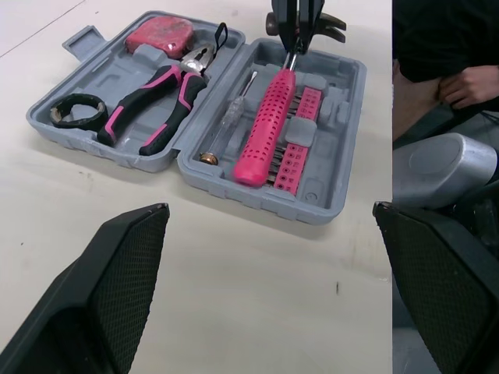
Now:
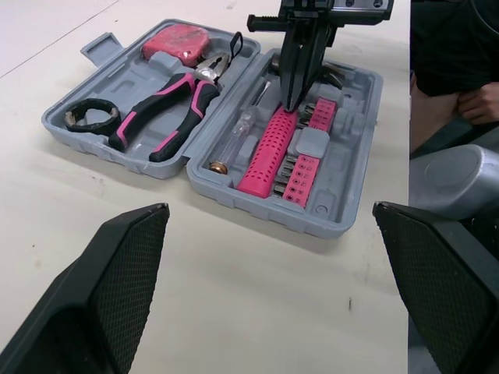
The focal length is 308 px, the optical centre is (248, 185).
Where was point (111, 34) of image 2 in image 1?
[93, 27]
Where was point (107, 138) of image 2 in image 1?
[95, 133]
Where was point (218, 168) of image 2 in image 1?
[209, 159]
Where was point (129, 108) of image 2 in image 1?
[116, 103]
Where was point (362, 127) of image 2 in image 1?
[348, 115]
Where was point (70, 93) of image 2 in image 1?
[54, 88]
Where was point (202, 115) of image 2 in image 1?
[190, 107]
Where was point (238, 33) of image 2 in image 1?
[223, 23]
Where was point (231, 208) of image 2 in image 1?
[223, 199]
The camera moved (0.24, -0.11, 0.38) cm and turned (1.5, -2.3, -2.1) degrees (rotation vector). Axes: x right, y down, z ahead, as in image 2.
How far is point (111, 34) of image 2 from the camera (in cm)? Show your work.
Same point in image 1: (93, 27)
Lens distortion: small
Corrected for the turn = (93, 27) rotated by (-1.5, 2.3, 2.1) degrees = (116, 35)
Shift in x = 116 − 111 = 5 px, too small to triangulate
Depth by eye ≈ 29.7 cm
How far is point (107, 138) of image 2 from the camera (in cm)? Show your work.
Same point in image 1: (95, 133)
Lens distortion: small
Corrected for the turn = (95, 133) rotated by (-1.5, 2.3, 2.1) degrees = (113, 137)
Shift in x = 113 − 107 = 6 px, too small to triangulate
Depth by eye ≈ 23.6 cm
